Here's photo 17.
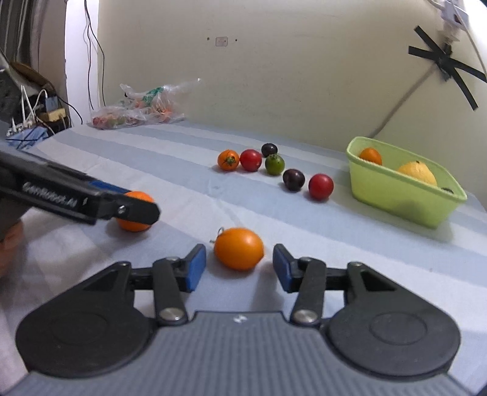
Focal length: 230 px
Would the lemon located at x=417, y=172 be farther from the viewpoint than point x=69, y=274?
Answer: yes
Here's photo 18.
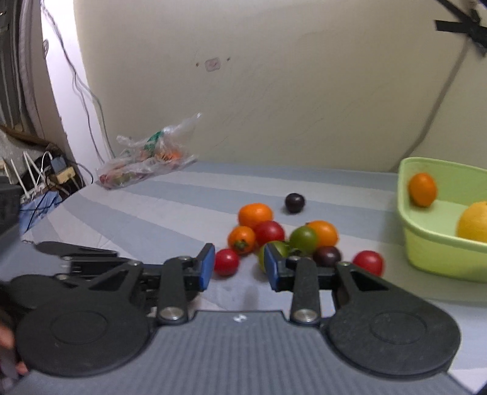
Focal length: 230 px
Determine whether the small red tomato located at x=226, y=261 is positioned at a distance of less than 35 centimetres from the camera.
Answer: yes
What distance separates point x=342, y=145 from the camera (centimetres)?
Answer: Somewhere near 35.1 centimetres.
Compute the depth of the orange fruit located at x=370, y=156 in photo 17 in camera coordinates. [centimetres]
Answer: Depth: 30.1 centimetres.
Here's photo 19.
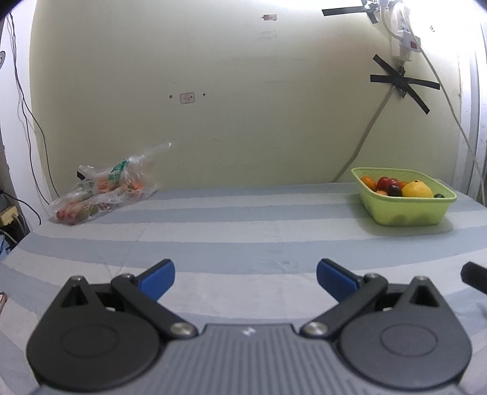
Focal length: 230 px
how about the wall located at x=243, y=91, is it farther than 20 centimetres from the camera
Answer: yes
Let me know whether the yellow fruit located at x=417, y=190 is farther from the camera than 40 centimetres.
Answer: no
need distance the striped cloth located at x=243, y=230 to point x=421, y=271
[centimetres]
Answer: About 25.1 centimetres.
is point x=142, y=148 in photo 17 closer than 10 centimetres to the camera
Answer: no
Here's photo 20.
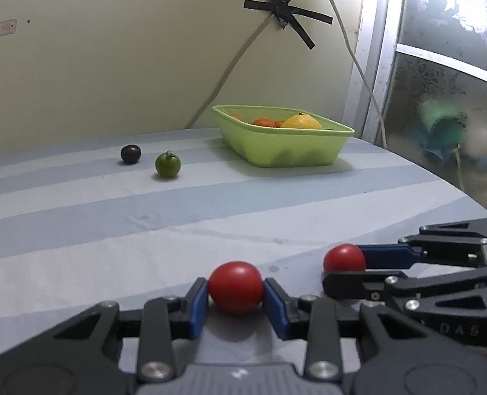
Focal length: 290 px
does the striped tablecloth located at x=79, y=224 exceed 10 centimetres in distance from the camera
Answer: yes
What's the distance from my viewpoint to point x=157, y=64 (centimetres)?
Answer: About 42.6 centimetres.
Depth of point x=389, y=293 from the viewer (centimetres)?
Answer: That's 13.0 centimetres.
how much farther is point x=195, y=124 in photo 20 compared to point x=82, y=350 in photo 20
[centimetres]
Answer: That's about 46.1 centimetres.
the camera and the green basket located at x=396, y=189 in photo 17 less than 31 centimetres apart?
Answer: yes
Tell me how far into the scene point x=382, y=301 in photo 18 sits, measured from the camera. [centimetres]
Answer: About 5.3 centimetres.
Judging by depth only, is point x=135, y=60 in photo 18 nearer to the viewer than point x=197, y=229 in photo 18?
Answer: no
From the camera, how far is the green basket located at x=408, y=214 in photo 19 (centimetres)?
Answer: 27.2 centimetres, roughly.
